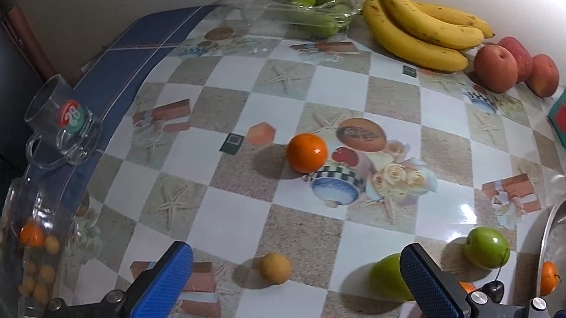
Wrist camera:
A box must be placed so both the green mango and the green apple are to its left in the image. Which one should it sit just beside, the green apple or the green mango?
the green apple
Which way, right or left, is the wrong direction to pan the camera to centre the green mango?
left
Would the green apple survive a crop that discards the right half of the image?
no
